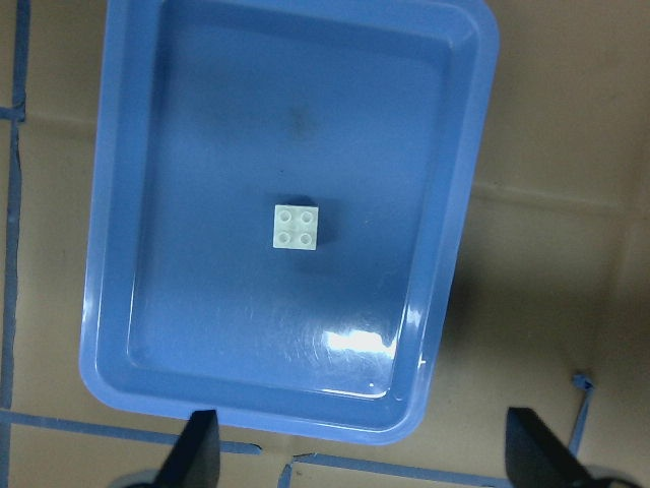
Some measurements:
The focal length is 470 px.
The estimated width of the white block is 3.1 centimetres.
